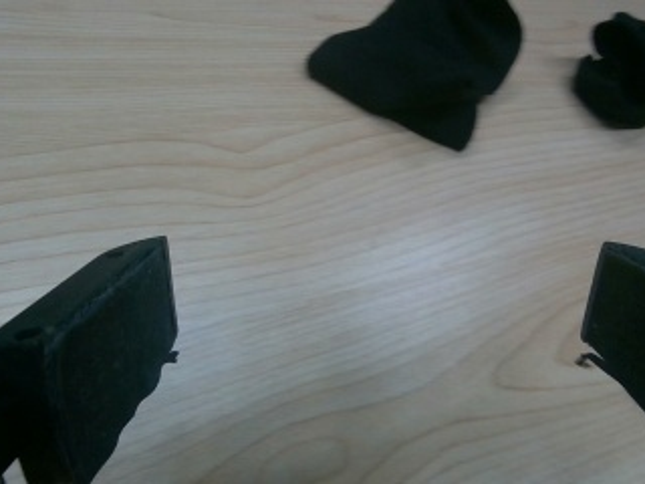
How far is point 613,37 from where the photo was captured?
25.0cm

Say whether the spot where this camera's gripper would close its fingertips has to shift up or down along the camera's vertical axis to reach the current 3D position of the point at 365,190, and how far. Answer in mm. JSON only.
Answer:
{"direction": "up", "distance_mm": 29}

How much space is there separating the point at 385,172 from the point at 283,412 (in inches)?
4.35

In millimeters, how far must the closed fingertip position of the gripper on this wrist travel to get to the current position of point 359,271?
45

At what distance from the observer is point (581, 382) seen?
145 millimetres

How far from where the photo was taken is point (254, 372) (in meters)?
0.130

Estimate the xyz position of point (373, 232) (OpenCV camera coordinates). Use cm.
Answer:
(2.0, -0.4, 17.0)

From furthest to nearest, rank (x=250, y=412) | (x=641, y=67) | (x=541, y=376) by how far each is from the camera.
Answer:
(x=641, y=67) > (x=541, y=376) > (x=250, y=412)

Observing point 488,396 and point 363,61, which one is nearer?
point 488,396

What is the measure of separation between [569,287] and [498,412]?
2.59 inches

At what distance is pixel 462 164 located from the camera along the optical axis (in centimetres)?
20.4

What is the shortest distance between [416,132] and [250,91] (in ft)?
0.268

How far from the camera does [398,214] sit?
0.583 ft

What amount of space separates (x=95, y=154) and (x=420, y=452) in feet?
0.509

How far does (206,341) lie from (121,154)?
0.283 ft

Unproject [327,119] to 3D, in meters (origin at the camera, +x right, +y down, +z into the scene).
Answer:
(0.003, -0.057, 0.206)

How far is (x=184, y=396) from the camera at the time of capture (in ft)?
0.403

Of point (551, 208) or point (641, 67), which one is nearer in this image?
point (551, 208)

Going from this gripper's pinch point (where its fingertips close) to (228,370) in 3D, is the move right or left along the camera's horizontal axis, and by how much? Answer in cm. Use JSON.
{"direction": "left", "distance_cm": 4.1}

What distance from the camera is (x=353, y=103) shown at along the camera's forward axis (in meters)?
0.217

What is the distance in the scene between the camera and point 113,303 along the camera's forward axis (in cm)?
7.1

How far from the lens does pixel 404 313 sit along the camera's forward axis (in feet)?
0.493

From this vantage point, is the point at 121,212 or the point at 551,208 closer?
the point at 121,212

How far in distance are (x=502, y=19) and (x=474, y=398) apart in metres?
0.216

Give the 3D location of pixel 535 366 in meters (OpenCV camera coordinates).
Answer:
(0.073, 0.042, 0.146)

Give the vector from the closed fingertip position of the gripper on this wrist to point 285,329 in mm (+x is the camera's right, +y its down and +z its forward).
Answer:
(-26, 20, 27)

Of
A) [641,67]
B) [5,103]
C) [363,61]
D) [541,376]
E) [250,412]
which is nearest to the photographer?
[250,412]
